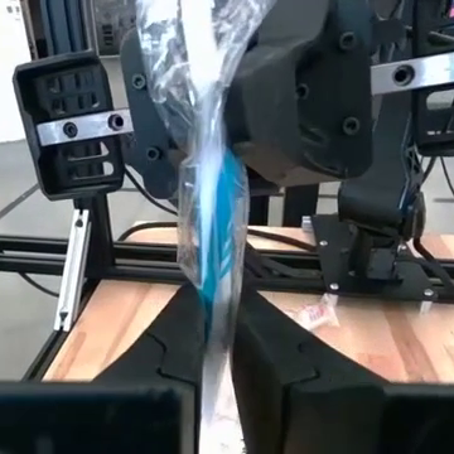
Current distance from fingertips to the wrapped toothbrush at x=213, y=314? Answer: 1.7 cm
